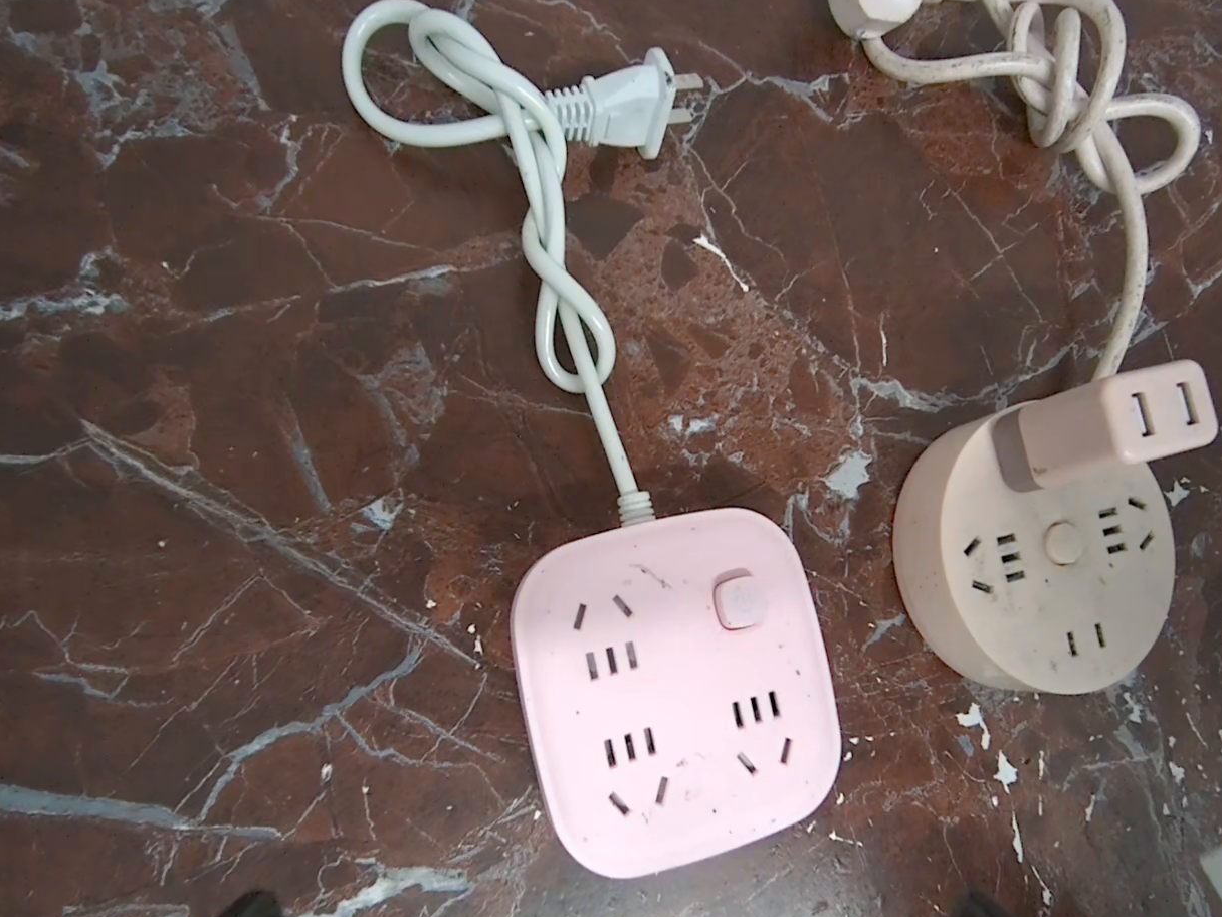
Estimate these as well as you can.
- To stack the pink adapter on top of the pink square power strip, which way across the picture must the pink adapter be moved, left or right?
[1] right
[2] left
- 2
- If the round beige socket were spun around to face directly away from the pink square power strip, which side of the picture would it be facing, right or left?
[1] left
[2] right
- 2
